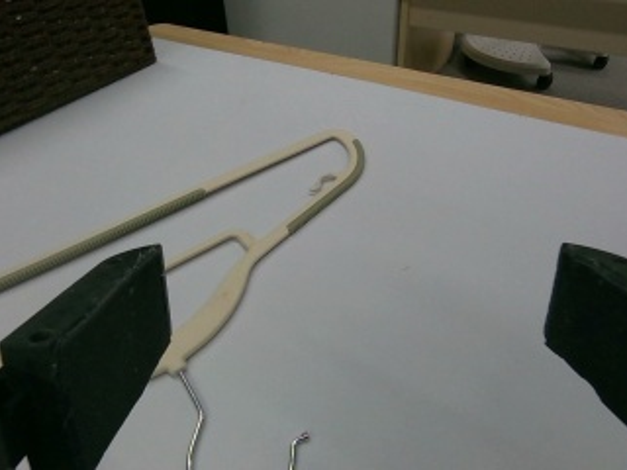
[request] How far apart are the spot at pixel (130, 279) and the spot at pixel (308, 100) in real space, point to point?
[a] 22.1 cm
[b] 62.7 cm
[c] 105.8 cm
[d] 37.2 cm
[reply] [d]
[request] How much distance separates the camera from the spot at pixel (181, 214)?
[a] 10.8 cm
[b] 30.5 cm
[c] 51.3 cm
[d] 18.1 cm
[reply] [b]
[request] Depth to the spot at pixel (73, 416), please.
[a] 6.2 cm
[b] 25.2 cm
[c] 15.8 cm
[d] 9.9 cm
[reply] [a]
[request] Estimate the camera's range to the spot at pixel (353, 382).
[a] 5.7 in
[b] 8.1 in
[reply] [b]
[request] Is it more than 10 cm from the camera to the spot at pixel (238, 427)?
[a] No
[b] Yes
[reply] [b]
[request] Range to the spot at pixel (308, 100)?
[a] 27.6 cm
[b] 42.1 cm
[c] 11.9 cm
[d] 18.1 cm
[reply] [b]
